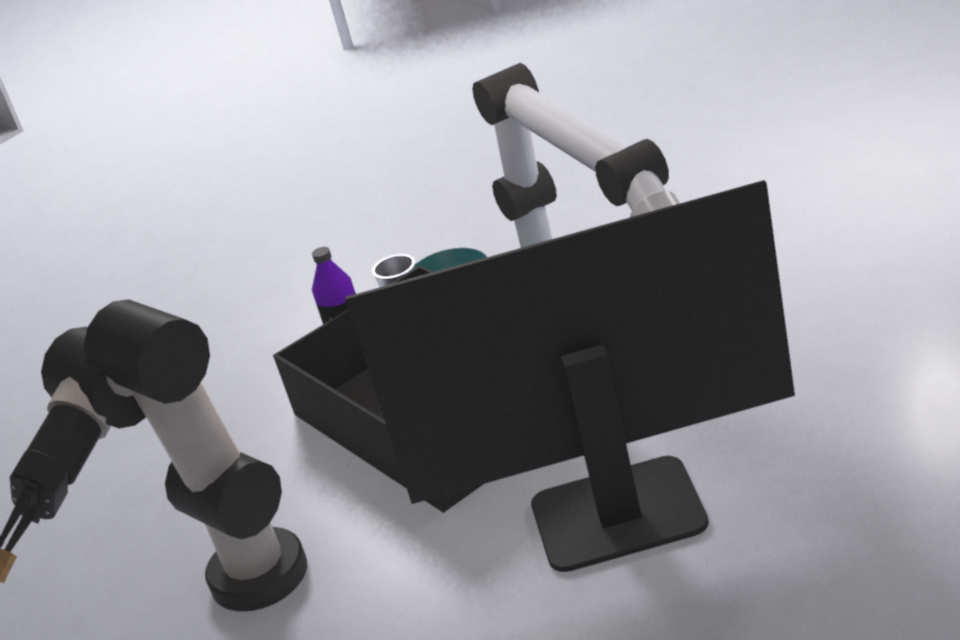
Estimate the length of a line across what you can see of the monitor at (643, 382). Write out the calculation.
Actual size ≈ 52.4 cm
Endpoints: (395, 451), (787, 342)
Size in the image = √((787 - 395)² + (451 - 342)²) = 407 px
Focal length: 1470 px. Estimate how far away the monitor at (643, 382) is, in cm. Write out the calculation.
Distance from the camera = focal length × actual size / size in the image = 1470 × 52.4 / 407 = 189.3 cm
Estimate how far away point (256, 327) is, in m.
2.637
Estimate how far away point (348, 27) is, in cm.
380.2
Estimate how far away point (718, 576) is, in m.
1.865
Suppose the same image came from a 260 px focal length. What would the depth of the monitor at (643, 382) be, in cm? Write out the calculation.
Distance from the camera = focal length × actual size / size in the image = 260 × 52.4 / 407 = 33.5 cm
